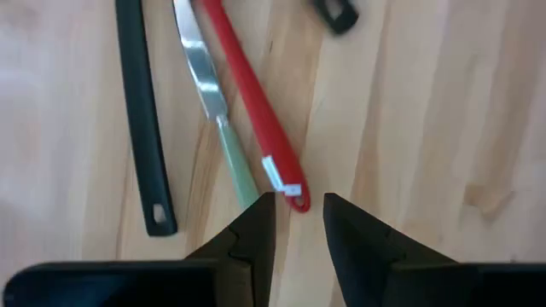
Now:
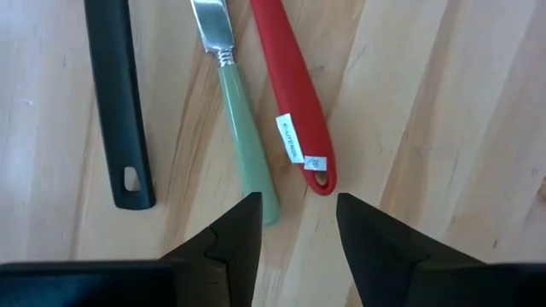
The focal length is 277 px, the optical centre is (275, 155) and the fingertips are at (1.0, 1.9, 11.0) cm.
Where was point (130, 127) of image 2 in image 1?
[157, 174]
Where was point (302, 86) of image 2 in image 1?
[278, 137]
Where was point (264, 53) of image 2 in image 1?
[249, 115]
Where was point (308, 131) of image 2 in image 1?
[285, 168]
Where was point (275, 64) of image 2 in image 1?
[258, 122]
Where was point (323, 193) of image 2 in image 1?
[302, 211]
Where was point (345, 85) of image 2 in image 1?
[310, 131]
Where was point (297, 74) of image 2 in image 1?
[273, 129]
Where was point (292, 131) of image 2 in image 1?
[274, 168]
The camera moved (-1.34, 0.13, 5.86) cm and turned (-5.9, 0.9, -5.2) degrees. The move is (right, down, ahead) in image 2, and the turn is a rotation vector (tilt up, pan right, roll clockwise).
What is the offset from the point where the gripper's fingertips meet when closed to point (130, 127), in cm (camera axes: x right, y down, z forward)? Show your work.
Match in image 1: (157, 174)
Lens distortion: small
Without the rotation = (157, 174) rotated by (5.9, -0.9, 5.2) degrees = (152, 134)
Shift in x = 152 − 130 = 22 px
Pixels from centre = 152 − 275 = -123 px
Depth = (focal length × move right − pixels from centre × move ahead) ÷ shift = (277 × (-1.34) − (-123) × 5.86) ÷ 22 = (-371.18 − (-720.78)) ÷ 22 = 349.6 ÷ 22 = 15.9 cm
Right of the camera = (x − centre x) × depth ÷ focal length = (130 − 275) × 15.9 ÷ 277 = -8.3 cm
Down from the camera = (y − centre y) × depth ÷ focal length = (127 − 155) × 15.9 ÷ 277 = -1.6 cm
Offset = (right, down, depth) − fingertips = (-8.3, -1.6, 15.9) − (1.0, 1.9, 11.0) = (-9.3, -3.5, 4.9) cm
Between the fingers? no
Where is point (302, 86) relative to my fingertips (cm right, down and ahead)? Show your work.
Match in image 1: (278, 137)
Lens distortion: small
Without the rotation = (278, 137) rotated by (5.9, -0.9, 5.2) degrees = (277, 108)
Shift in x = 277 − 302 = -25 px
Pixels from centre = 277 − 275 = 2 px
Depth = (focal length × move right − pixels from centre × move ahead) ÷ shift = (277 × (-1.34) − 2 × 5.86) ÷ (-25) = (-371.18 − 11.72) ÷ (-25) = -382.9 ÷ (-25) = 15.3 cm
Right of the camera = (x − centre x) × depth ÷ focal length = (302 − 275) × 15.3 ÷ 277 = 1.5 cm
Down from the camera = (y − centre y) × depth ÷ focal length = (86 − 155) × 15.3 ÷ 277 = -3.8 cm
Offset = (right, down, depth) − fingertips = (1.5, -3.8, 15.3) − (1.0, 1.9, 11.0) = (0.5, -5.7, 4.3) cm
Between the fingers? no
